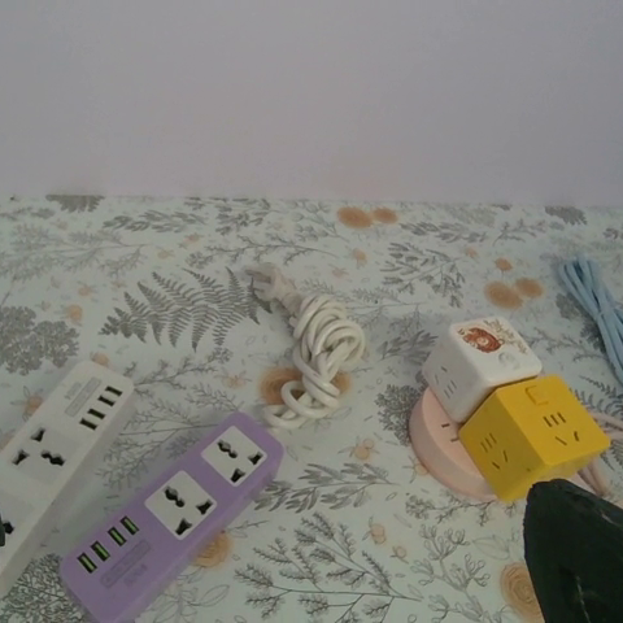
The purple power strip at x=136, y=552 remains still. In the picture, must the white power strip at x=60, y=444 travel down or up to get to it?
Down.

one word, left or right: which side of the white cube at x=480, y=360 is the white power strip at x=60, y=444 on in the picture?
Left.

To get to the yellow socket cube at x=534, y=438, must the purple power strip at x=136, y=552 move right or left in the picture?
Right.

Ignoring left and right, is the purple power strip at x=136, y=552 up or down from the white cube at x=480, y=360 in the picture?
Down.

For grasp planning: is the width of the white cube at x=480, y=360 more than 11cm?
No.

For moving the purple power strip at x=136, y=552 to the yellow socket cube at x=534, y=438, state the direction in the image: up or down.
Up.

